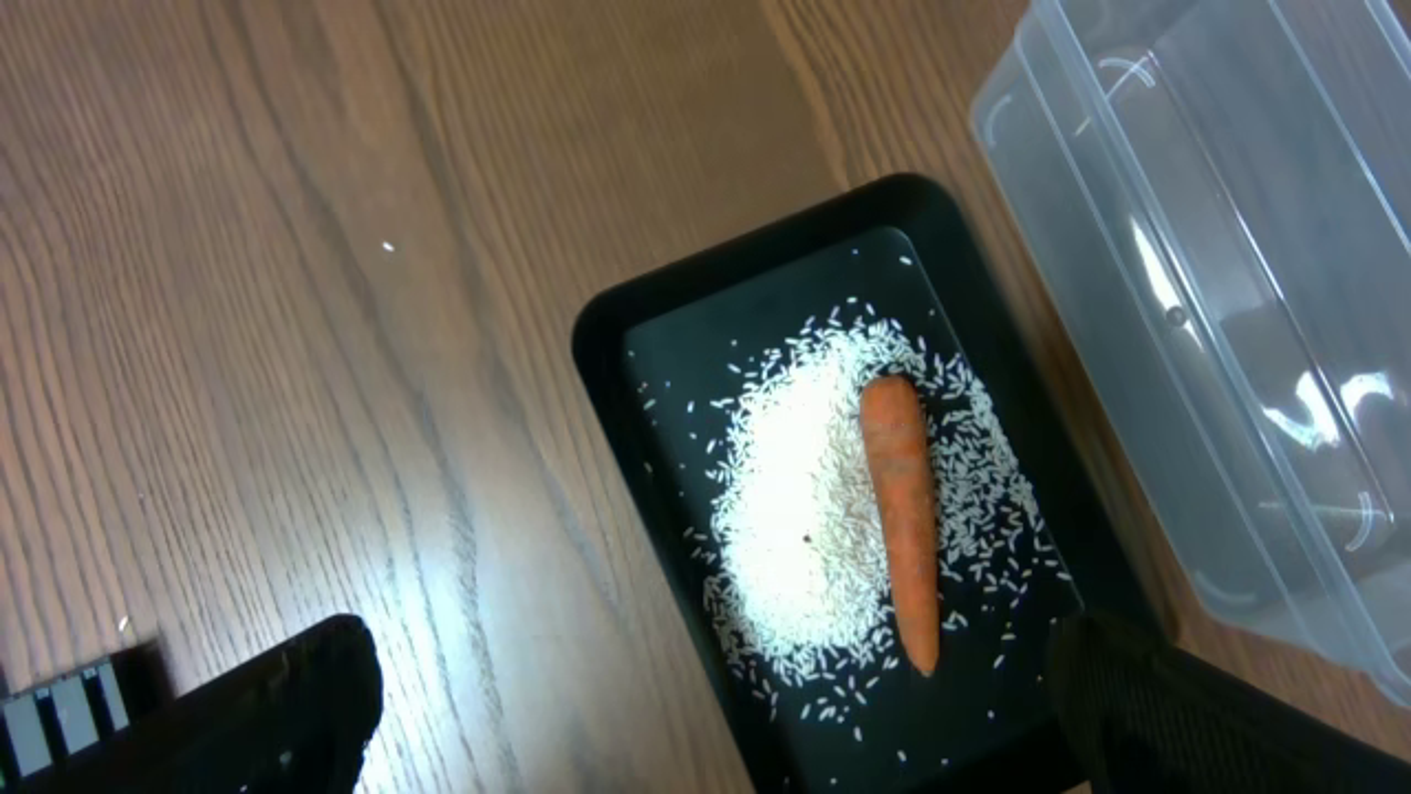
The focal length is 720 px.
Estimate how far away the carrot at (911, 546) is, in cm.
33.5
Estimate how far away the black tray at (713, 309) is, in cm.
34.3
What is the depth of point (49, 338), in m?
0.341
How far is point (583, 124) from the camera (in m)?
0.366
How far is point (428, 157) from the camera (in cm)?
36.0
